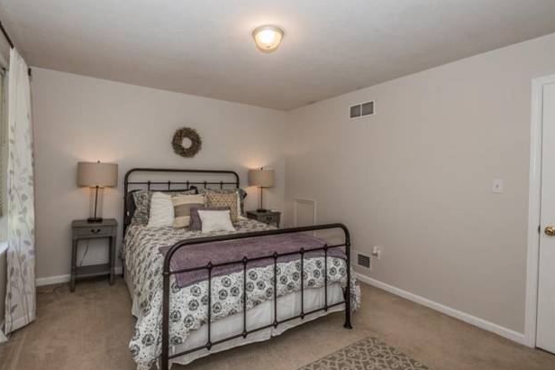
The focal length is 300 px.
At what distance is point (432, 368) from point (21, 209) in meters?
3.34

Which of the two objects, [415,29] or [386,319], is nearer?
[415,29]

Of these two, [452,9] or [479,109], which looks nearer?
[452,9]

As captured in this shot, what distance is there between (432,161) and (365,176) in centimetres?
81

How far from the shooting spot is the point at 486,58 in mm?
2824

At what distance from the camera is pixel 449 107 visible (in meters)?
3.08

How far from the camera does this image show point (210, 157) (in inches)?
173

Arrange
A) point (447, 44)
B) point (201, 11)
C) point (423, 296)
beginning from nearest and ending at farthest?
point (201, 11), point (447, 44), point (423, 296)

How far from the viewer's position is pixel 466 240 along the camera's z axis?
297cm

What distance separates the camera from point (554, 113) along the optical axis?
2.50 m

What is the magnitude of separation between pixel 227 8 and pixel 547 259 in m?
3.05

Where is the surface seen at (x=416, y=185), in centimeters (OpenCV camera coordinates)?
(145, 0, 334)

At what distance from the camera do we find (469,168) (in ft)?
9.66

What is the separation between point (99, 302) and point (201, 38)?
2.68 meters

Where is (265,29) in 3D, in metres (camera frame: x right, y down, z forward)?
(-0.10, -1.16, 2.24)

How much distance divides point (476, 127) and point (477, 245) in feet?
3.50

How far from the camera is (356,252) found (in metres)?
3.98

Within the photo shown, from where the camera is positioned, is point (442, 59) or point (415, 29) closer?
point (415, 29)

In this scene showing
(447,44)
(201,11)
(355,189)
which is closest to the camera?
(201,11)

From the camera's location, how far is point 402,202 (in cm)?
348

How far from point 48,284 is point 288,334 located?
9.16 ft

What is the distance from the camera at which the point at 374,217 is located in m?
3.76

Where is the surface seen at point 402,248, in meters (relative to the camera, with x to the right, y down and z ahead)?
(1.35, 0.70, 3.48)
